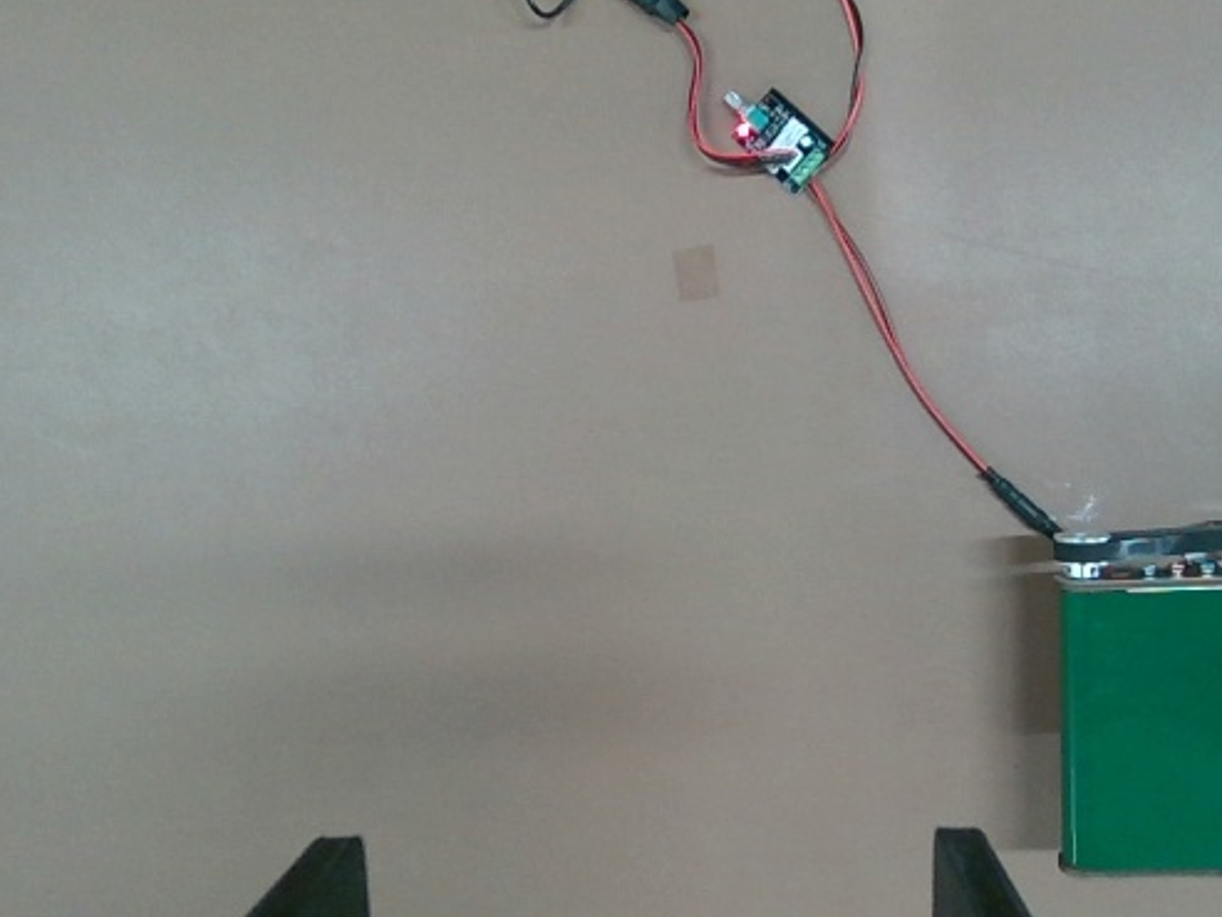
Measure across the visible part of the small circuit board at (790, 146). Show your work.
Physical span ≈ 5.4 cm
Endpoints: (749, 104), (817, 173)
Apparent span = √((817 - 749)² + (173 - 104)²) = 97 px
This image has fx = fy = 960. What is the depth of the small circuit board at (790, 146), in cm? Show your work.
Depth = focal length × physical span / apparent span = 960 × 5.4 / 97 = 53.4 cm
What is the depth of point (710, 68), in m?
0.538
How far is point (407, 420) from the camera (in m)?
0.572
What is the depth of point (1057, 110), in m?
0.527
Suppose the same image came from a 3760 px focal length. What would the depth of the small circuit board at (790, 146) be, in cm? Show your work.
Depth = focal length × physical span / apparent span = 3760 × 5.4 / 97 = 209.3 cm
